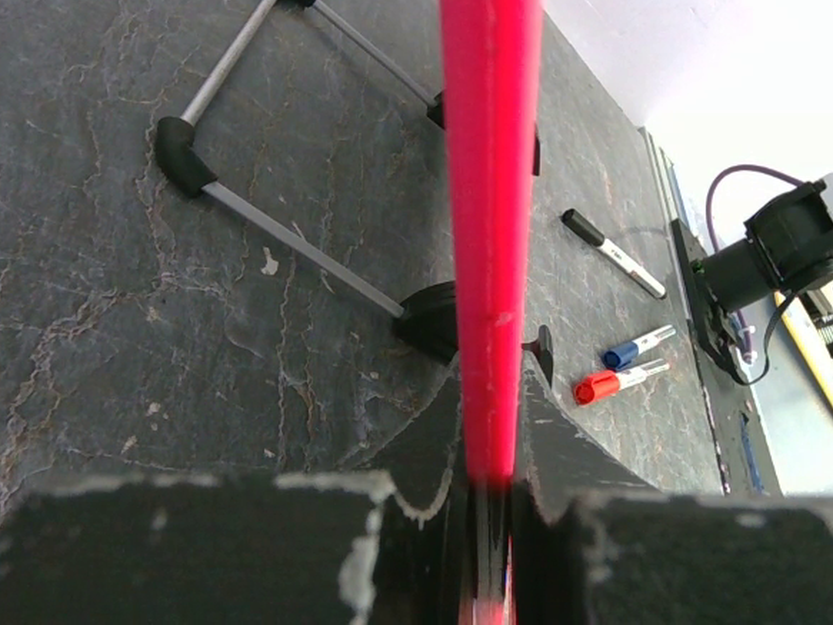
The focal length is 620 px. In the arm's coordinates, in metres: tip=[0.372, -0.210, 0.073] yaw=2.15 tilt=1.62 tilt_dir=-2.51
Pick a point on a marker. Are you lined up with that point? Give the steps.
Marker: at (576, 223)
Spot straight below the gripper: (323, 460)
Offset right in the picture ≈ 0.161 m
Offset up in the picture ≈ 0.246 m
Picture right, in the arm's axes = (cos(yaw), sin(yaw)) = (cos(2.15), sin(2.15)) = (-0.547, 0.837)
Picture up, in the arm's axes = (-sin(yaw), cos(yaw)) = (-0.837, -0.547)
Move = offset right × picture right + offset up × picture up = 0.161 × (-0.547, 0.837) + 0.246 × (-0.837, -0.547) = (-0.294, 0.000) m
New position = tip + move = (0.372, -0.210) + (-0.294, 0.000) = (0.078, -0.210) m
Distance to move = √((-0.294)² + 0.000²) = 0.294 m
Lined up (within 0.02 m)? 0.294 ≥ 0.02, so no
